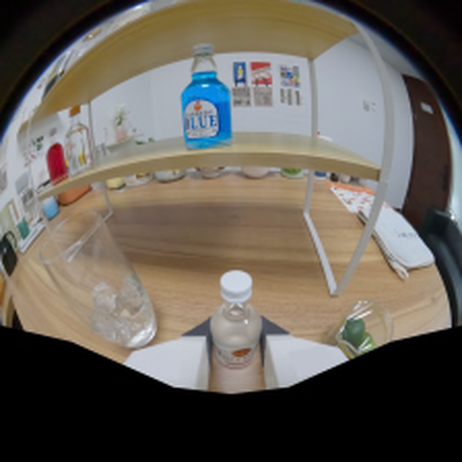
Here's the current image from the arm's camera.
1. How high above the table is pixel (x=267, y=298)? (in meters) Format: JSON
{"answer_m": 0.000}
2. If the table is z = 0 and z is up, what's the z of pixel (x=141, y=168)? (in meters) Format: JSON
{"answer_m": 0.153}
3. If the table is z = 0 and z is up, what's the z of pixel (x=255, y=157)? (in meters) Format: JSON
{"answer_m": 0.155}
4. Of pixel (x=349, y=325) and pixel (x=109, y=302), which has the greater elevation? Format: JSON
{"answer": "pixel (x=109, y=302)"}
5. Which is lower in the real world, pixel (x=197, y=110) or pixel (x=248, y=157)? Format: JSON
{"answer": "pixel (x=248, y=157)"}
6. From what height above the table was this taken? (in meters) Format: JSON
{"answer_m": 0.180}
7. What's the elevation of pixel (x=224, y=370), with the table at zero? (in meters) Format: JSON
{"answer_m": 0.000}
